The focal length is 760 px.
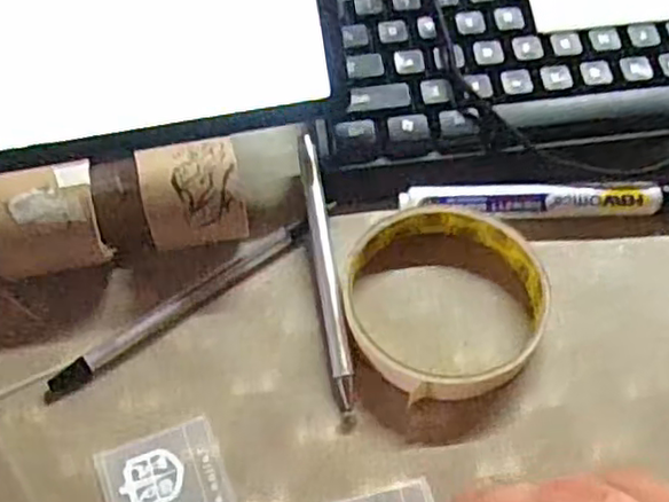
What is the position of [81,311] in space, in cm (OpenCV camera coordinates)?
(-10.8, 2.6, 32.5)

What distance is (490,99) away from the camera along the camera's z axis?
0.347 m

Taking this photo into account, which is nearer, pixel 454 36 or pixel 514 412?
pixel 514 412

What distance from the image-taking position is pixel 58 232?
0.296m

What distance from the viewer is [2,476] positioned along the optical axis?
0.284 meters

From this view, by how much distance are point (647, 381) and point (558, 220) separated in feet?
0.253

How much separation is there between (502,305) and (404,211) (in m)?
0.058

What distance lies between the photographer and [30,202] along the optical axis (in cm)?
29.7

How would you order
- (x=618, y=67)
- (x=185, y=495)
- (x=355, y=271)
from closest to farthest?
1. (x=185, y=495)
2. (x=355, y=271)
3. (x=618, y=67)

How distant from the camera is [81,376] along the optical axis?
30.3cm

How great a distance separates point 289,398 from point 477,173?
13.0cm

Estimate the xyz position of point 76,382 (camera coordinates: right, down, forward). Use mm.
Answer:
(-103, 52, 302)

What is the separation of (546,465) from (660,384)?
0.203ft

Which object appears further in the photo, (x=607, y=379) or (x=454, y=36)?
(x=454, y=36)

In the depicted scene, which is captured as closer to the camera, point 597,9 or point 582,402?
point 582,402

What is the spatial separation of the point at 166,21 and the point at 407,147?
19.9cm

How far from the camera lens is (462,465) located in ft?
0.950

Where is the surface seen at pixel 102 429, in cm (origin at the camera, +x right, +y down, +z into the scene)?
(-9.0, 6.9, 29.4)

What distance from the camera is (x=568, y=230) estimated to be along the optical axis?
1.105 ft

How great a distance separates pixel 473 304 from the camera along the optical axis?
326 mm

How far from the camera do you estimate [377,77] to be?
0.356m

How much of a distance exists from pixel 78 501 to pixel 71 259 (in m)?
0.092

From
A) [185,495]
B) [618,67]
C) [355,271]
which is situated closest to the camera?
[185,495]
